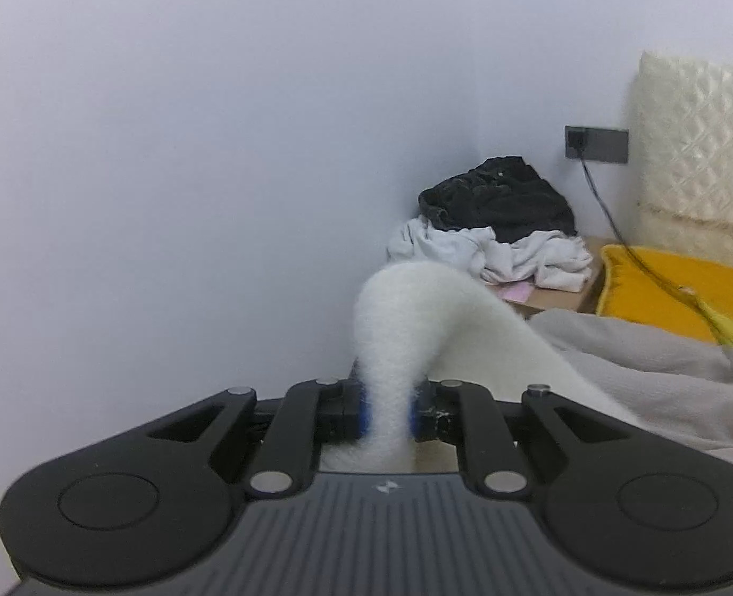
From the camera, how far is the yellow cushion located at 708,288 (inches)? -> 21.4 inches
distance from camera to the surface at 584,280 (inches)? -> 27.4 inches
Is it the case that the surface at 155,339 lies farther from the camera than the surface at 529,193? Yes or no? -> no
does the camera sit more than 10 inches from the surface at 357,21
Yes or no? -> yes
In three-dimensional space, how far apart are the yellow cushion located at 708,288 and the surface at 584,280 (inches)? -> 10.4 inches
How far is the surface at 529,193 to the surface at 206,322 (inches)? -> 31.2 inches
How far from the camera would you say the surface at 654,158 is (inches)? -> 27.1 inches
For this image, determine the depth of the surface at 183,290. (Unit: inches) -> 22.1 inches
